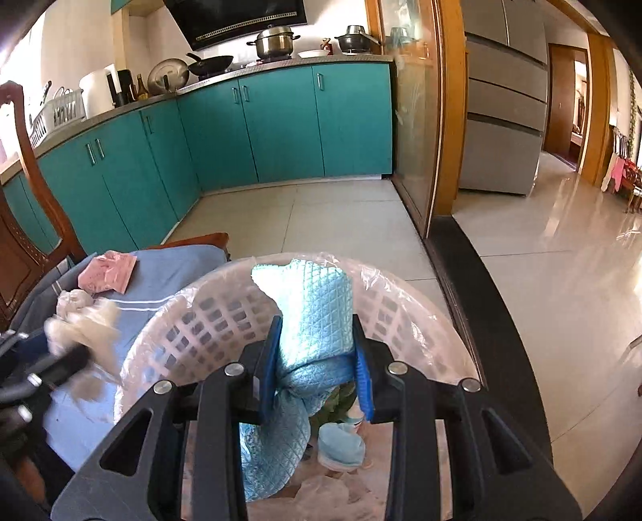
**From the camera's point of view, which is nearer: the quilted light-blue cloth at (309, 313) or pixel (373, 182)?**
the quilted light-blue cloth at (309, 313)

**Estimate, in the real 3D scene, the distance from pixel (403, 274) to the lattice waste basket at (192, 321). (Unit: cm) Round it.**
82 cm

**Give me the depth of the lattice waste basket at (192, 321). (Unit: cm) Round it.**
21 cm

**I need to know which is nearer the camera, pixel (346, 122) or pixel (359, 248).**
pixel (359, 248)

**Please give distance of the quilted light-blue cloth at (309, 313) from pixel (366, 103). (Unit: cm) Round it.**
143 cm

